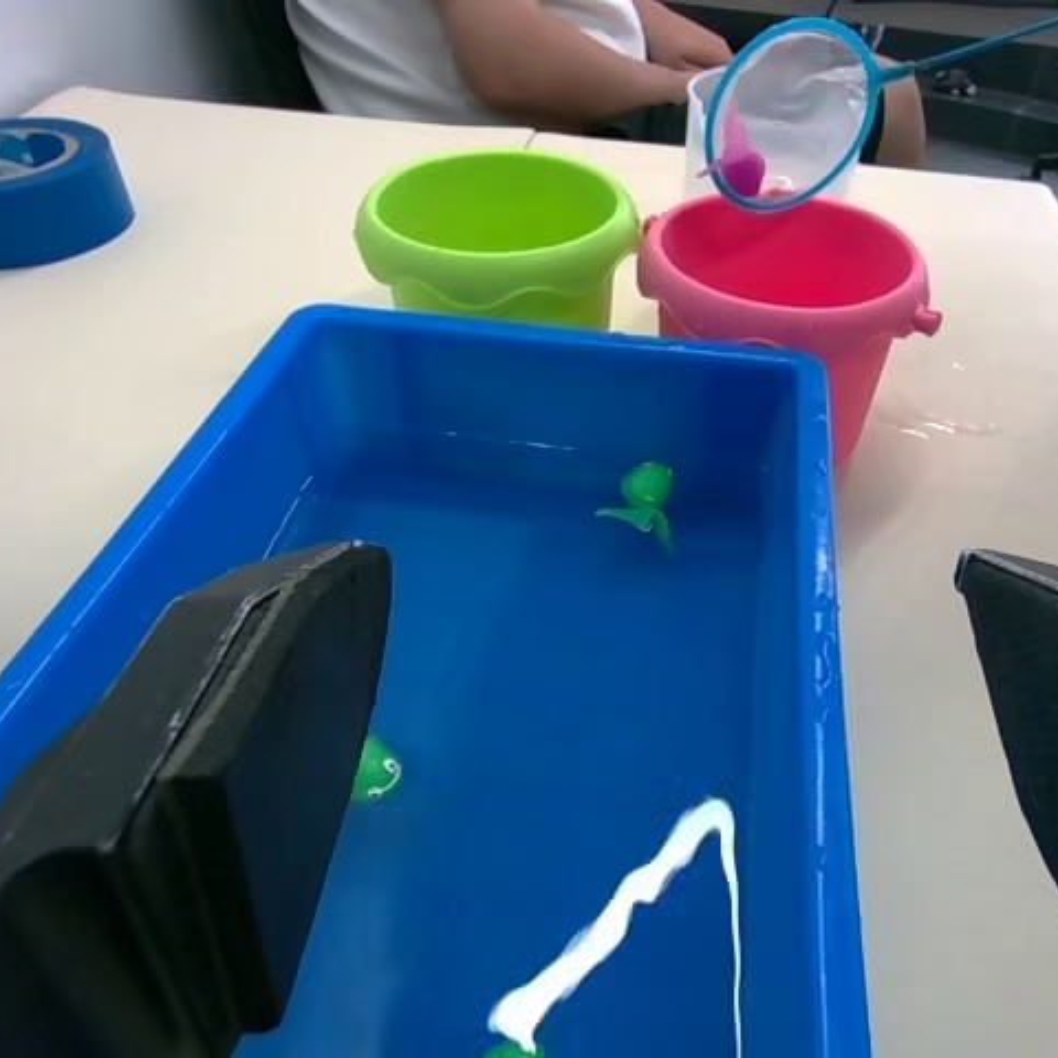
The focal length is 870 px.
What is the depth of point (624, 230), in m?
0.354
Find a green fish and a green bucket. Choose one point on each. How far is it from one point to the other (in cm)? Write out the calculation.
Green fish: pixel (646, 483), depth ~ 32.6 cm
Green bucket: pixel (461, 219), depth ~ 40.7 cm
Difference in the image plane ~ 15.5 cm
Depth difference = 40.7 - 32.6 = 8.1 cm
Straight-line distance = sqrt(difference in the image plane**2 + depth difference**2) = sqrt(15.5**2 + 8.1**2) = 17.5 cm
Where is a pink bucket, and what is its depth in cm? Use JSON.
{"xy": [818, 276], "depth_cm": 38.9}
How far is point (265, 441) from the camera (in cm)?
28.6
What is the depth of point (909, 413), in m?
0.427
